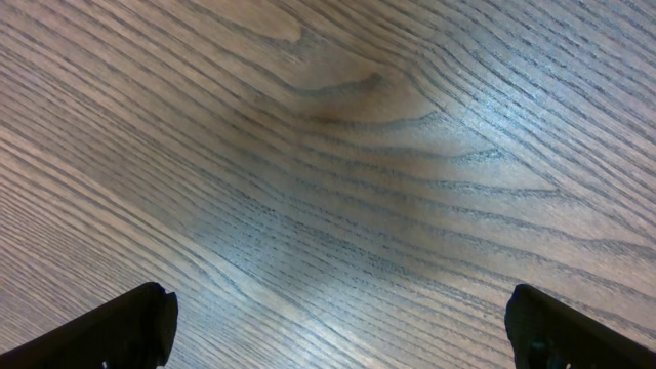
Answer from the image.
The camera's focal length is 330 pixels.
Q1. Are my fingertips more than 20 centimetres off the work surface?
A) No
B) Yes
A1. A

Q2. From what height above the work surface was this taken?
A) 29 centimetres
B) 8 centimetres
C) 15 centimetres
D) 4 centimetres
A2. C

